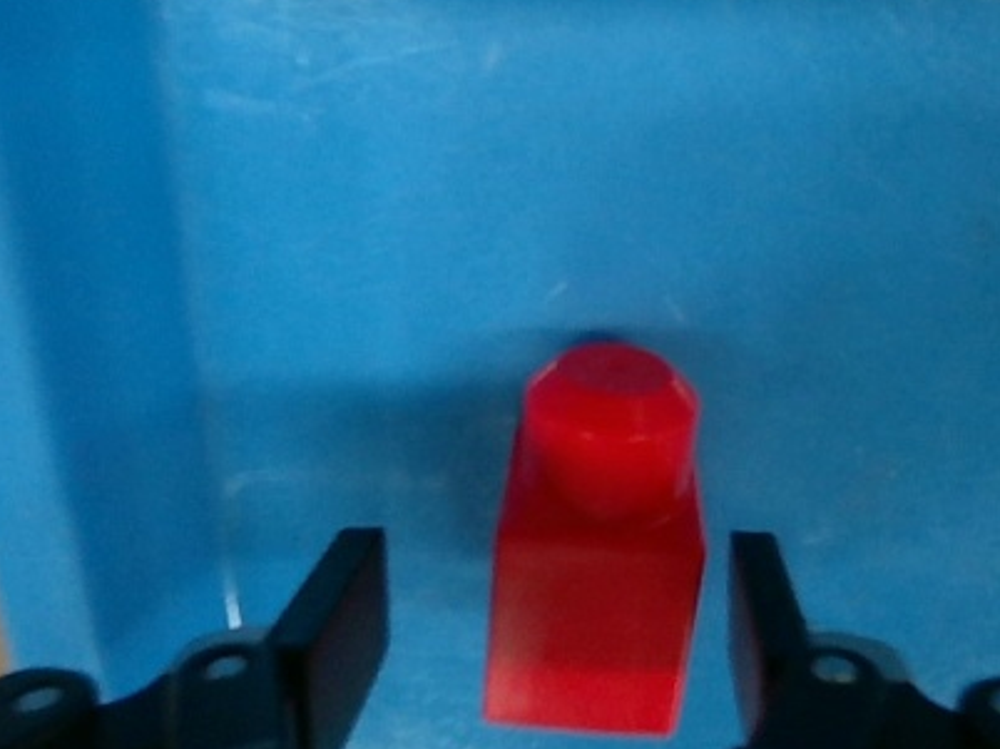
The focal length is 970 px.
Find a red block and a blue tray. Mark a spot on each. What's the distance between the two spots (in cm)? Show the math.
Red block: at (598, 533), depth ≈ 13.5 cm
Blue tray: at (886, 31), depth ≈ 13.8 cm
Difference across the image ≈ 8.2 cm
Depth difference = 13.8 - 13.5 = 0.3 cm
Total distance = sqrt(difference across the image^2 + depth difference^2) = sqrt(8.2^2 + 0.3^2) = 8.2 cm
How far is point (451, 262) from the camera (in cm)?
15.1
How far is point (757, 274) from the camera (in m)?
0.152
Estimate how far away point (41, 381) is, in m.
0.132
